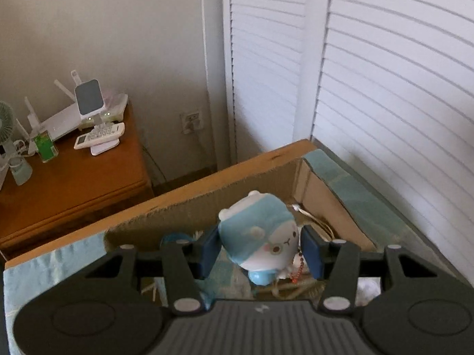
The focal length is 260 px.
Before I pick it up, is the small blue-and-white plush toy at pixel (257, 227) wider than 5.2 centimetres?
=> nope
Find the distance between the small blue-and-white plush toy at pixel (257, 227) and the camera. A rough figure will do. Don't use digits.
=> thirteen centimetres
